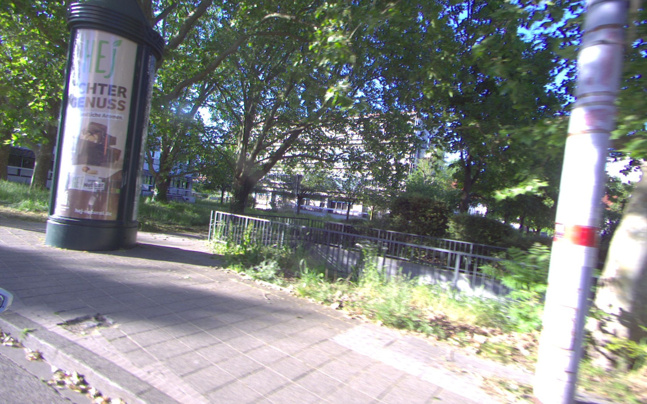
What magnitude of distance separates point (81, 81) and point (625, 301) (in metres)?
8.65

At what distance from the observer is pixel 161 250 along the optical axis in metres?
7.41

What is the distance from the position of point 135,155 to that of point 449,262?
906 cm

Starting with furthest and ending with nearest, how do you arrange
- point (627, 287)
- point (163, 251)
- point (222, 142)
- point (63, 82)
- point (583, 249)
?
point (222, 142)
point (63, 82)
point (163, 251)
point (627, 287)
point (583, 249)

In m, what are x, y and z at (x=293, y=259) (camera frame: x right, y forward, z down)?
(-0.70, 7.31, 1.03)

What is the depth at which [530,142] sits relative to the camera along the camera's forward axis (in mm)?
4752

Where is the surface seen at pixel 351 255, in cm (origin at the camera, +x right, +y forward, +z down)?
(95, 1185, 153)

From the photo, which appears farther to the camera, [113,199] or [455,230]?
[455,230]

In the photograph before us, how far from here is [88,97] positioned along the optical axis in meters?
6.16

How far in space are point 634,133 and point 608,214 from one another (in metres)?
1.26

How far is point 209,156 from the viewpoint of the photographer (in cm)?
2448

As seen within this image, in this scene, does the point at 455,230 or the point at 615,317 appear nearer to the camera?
the point at 615,317

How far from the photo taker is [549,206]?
11.0m

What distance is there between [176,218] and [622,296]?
16565 mm

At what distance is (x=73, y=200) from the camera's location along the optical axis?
615 centimetres

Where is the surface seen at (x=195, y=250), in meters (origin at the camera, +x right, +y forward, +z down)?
(-3.08, 7.91, 0.92)

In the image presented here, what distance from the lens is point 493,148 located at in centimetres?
829

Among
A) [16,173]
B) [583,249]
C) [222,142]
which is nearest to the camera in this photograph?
[583,249]

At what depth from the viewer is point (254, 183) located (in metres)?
19.8

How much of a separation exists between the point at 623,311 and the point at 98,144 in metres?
8.09

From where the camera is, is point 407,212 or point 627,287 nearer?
point 627,287

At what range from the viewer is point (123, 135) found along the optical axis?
6.49 m

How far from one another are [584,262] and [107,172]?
23.9 feet
